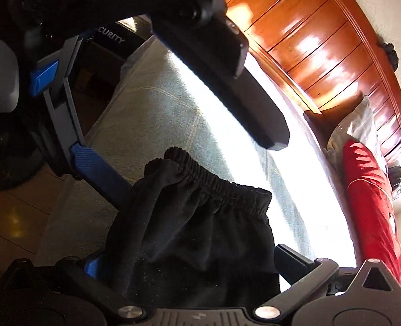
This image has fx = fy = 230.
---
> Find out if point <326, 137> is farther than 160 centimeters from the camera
No.
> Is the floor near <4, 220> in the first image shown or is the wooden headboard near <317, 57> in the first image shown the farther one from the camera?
wooden headboard
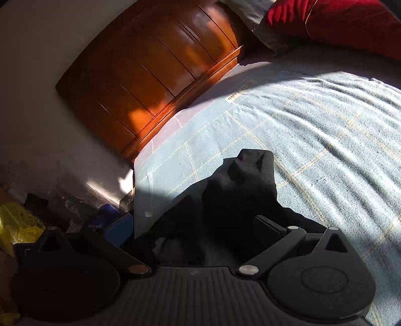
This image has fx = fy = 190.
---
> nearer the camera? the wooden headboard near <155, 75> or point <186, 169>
point <186, 169>
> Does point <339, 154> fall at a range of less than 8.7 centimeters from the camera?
No.
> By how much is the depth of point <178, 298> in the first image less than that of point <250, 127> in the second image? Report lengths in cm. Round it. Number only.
25
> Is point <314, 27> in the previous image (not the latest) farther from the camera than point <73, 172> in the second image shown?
No.
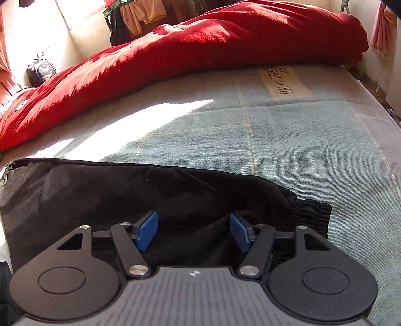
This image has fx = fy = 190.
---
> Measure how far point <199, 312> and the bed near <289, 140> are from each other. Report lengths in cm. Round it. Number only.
22
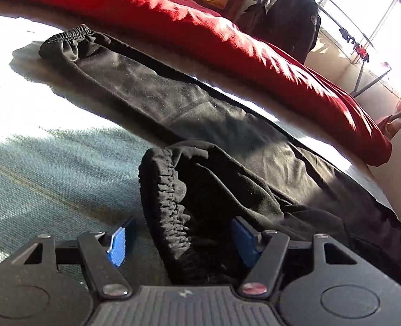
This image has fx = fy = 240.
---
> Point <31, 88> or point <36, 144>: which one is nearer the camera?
point <36, 144>
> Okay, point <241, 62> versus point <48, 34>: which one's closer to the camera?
point <48, 34>
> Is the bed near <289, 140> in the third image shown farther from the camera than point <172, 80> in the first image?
No.
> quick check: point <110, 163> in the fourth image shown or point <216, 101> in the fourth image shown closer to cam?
point <110, 163> in the fourth image shown
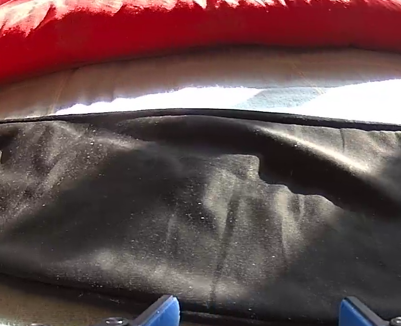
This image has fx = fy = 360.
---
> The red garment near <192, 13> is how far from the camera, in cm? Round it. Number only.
45
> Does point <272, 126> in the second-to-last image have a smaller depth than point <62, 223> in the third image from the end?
No.
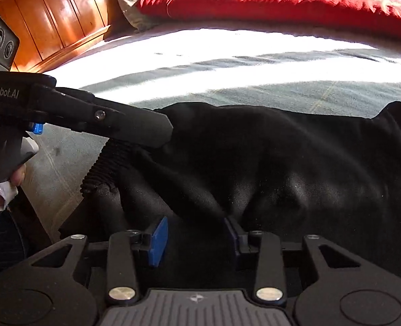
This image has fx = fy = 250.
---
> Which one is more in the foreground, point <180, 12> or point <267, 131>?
point <267, 131>
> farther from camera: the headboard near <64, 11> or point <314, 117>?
headboard near <64, 11>
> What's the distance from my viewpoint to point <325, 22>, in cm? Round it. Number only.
56
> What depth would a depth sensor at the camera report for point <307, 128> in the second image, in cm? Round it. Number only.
29
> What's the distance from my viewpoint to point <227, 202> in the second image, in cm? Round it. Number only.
27
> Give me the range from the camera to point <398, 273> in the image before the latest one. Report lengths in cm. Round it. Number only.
19
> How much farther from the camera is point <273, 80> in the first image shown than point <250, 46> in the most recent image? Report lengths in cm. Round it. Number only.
36
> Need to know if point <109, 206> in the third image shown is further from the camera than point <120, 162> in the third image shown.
No.
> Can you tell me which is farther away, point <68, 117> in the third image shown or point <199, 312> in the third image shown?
point <68, 117> in the third image shown
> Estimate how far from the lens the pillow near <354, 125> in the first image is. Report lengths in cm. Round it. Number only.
91
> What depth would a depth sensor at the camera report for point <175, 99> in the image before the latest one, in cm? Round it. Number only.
39
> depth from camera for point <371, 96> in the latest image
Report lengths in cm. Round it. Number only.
30
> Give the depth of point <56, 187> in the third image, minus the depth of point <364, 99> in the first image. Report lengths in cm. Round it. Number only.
-63
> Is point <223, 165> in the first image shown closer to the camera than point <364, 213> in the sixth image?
No.
